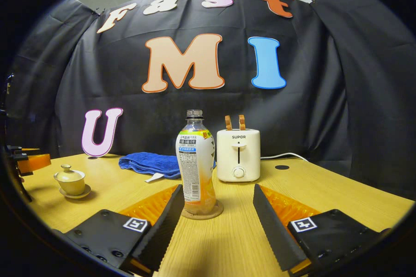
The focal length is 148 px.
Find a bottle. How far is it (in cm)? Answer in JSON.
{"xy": [196, 161], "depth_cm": 20.8}
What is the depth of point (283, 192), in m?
0.304
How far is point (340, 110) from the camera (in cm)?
51.8
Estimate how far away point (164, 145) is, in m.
0.647
